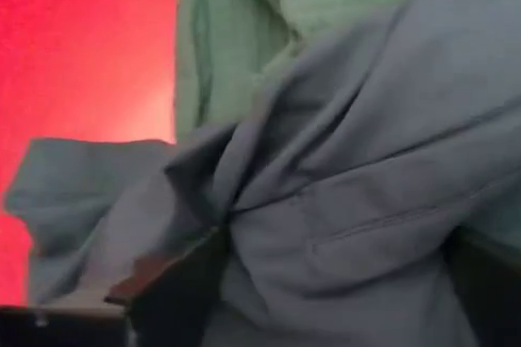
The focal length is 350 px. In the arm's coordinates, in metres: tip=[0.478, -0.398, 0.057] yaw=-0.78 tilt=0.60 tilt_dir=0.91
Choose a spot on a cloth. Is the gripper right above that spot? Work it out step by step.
Cloth: at (369, 118)
Spot straight below the gripper: (333, 238)
Offset right in the picture ≈ 0.010 m
Offset up in the picture ≈ 0.031 m
Picture right, in the arm's axes = (cos(yaw), sin(yaw)) = (cos(-0.78), sin(-0.78)) = (0.711, -0.703)
Picture up, in the arm's axes = (-sin(yaw), cos(yaw)) = (0.703, 0.711)
Move = offset right × picture right + offset up × picture up = 0.010 × (0.711, -0.703) + 0.031 × (0.703, 0.711) = (0.029, 0.015) m
New position = tip + move = (0.478, -0.398) + (0.029, 0.015) = (0.507, -0.383) m
Distance to move = √(0.029² + 0.015²) = 0.033 m
Lined up (within 0.02 m)? 0.033 ≥ 0.02, so no
